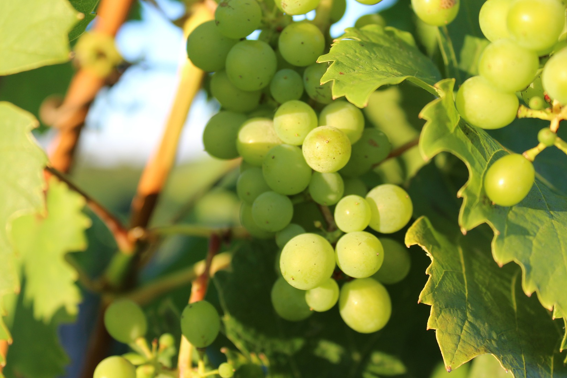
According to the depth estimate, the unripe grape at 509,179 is 162 mm from the camera.
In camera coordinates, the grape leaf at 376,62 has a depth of 187 mm.
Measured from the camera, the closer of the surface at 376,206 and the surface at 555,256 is the surface at 555,256.
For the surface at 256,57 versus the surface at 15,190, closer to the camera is the surface at 15,190.
